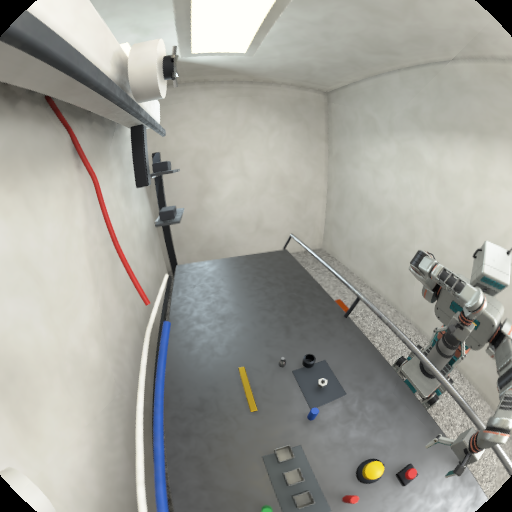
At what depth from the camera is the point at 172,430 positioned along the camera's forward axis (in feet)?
1.809

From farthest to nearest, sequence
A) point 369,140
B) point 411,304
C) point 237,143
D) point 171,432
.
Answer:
point 237,143, point 369,140, point 411,304, point 171,432

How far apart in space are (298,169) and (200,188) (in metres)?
1.611

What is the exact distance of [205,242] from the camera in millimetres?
3245

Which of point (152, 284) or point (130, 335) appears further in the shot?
point (152, 284)

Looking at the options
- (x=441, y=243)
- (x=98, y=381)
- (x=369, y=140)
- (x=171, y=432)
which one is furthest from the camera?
(x=369, y=140)

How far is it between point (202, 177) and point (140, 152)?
1.502 meters

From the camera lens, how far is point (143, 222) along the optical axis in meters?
2.019

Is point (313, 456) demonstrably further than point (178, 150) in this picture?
No

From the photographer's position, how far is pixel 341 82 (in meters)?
2.039

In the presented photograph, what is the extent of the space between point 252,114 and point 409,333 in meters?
3.627

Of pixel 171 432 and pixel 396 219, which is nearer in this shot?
pixel 171 432

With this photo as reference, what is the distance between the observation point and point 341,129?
2.583 m

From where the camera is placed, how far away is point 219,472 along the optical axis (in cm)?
41.2

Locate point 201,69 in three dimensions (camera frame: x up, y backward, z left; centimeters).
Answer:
(234.3, -172.1, 68.5)

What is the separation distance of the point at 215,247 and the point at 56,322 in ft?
9.345

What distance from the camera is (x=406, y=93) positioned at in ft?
4.213

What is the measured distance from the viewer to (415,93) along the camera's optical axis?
46.36 inches

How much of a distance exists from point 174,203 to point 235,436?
2958mm

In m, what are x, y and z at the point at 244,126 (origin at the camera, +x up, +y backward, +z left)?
(1.928, -2.599, 0.171)

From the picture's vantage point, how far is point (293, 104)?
2.584 meters

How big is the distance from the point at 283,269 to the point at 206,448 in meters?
1.388

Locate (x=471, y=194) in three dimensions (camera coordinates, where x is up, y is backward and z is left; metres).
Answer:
(0.549, -1.010, -1.924)
